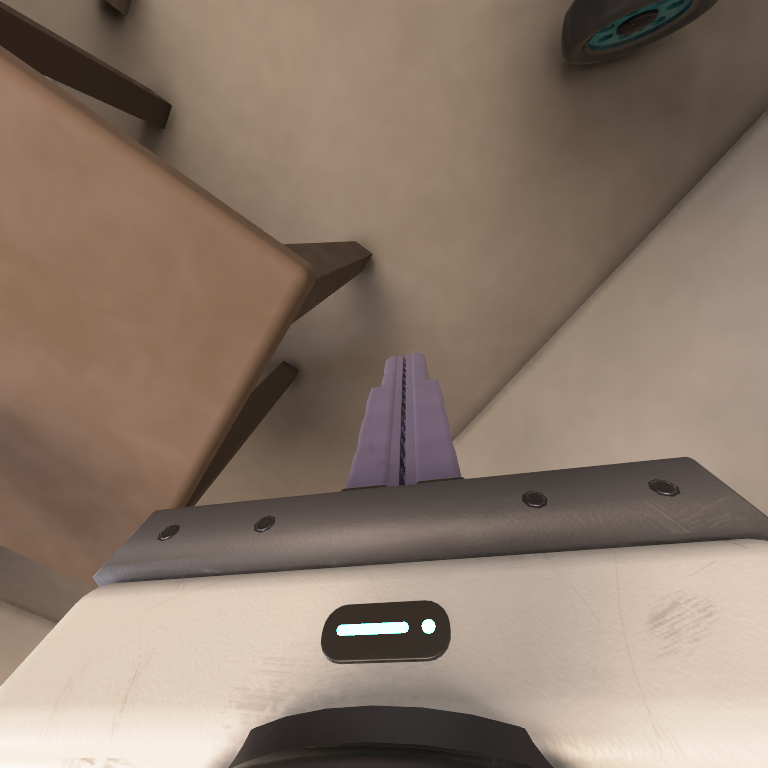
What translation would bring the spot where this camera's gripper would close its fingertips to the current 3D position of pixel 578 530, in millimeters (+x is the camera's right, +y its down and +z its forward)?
(20, 33, -148)

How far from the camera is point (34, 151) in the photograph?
20.3 cm

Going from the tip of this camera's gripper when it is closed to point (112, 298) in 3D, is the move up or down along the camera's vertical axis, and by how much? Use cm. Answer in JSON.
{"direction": "up", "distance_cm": 5.4}

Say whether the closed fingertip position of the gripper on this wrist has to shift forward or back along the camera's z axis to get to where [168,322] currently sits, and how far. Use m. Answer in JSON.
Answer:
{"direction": "forward", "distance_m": 0.035}

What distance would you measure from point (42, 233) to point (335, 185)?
615 mm

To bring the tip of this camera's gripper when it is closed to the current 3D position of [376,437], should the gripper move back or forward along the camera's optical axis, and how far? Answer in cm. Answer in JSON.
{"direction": "back", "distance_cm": 8.8}

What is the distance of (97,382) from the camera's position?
266 millimetres

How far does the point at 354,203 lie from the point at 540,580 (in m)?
0.815

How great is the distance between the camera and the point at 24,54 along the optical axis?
1.435ft

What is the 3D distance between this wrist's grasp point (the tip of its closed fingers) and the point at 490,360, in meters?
0.707

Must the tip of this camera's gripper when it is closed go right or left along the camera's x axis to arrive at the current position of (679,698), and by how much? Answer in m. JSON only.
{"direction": "right", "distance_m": 0.018}

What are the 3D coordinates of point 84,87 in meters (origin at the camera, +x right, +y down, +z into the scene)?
(-0.471, -0.466, 0.522)

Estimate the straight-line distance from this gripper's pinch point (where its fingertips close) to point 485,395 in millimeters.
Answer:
744

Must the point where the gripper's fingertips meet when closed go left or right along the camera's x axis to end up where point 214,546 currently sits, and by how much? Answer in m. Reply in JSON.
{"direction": "left", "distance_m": 0.051}

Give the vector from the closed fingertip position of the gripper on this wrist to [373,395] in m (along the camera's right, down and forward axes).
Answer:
(-0.020, 0.013, -0.053)

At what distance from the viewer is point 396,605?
0.169 feet

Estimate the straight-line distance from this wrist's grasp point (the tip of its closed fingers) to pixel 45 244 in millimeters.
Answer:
260

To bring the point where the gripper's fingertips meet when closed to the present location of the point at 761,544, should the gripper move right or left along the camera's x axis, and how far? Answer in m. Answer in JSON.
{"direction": "right", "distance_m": 0.043}

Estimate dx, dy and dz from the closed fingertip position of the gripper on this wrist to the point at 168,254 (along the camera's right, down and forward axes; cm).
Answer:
(-16.0, -8.0, 1.5)

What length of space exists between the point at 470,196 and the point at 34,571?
2049mm
